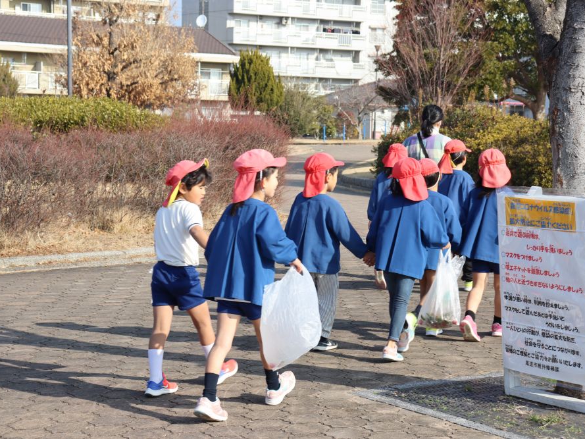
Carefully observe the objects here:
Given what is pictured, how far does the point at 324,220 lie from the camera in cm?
622

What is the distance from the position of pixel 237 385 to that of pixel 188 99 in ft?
87.7

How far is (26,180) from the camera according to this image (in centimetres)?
1109

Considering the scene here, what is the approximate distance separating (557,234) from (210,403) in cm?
228

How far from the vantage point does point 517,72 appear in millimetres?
30681

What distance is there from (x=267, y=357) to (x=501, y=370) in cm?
197

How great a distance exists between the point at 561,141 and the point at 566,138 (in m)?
0.04

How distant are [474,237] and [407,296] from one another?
1.14 metres

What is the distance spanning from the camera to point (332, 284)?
21.1 ft

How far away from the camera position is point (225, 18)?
6826 centimetres

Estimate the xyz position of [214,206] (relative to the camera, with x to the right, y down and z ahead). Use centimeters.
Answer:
(-136, -22, 1417)

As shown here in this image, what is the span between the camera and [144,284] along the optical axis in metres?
9.79

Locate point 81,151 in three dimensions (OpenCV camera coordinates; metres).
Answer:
(-3.27, -1.05, 12.54)

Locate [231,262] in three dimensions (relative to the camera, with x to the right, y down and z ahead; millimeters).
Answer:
(-364, 261, 4841)

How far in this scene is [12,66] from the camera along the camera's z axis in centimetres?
4535

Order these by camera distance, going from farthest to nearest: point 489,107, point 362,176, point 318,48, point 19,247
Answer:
point 318,48
point 362,176
point 489,107
point 19,247

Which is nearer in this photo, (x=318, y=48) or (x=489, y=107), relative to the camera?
(x=489, y=107)

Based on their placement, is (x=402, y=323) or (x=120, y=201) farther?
(x=120, y=201)

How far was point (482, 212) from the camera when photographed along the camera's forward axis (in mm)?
6961

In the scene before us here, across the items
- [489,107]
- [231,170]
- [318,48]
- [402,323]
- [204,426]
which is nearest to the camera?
[204,426]

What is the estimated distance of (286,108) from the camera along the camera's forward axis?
5157 cm

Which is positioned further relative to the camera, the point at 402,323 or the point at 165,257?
the point at 402,323

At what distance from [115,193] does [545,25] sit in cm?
880
